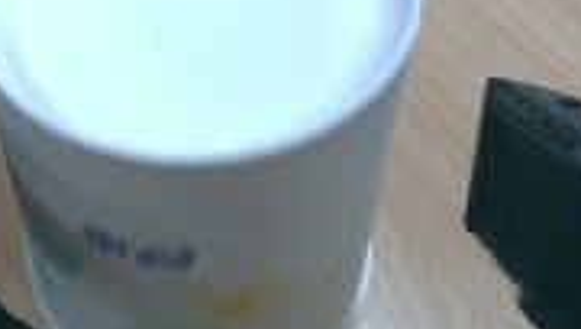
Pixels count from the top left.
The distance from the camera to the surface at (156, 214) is 3 inches.
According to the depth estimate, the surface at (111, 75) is 3 inches from the camera.
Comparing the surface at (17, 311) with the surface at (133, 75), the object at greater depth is the surface at (17, 311).
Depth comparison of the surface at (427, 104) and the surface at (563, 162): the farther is the surface at (427, 104).
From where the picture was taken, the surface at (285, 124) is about 3 inches away.
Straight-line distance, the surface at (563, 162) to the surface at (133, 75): 2 inches.
